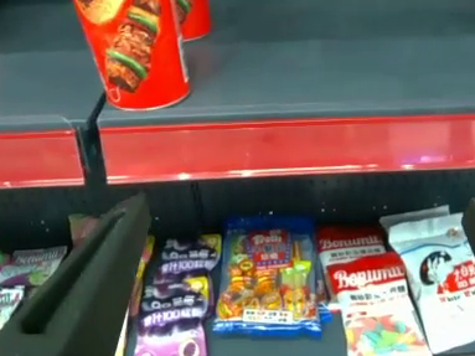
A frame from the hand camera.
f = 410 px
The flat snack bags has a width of 153 mm.
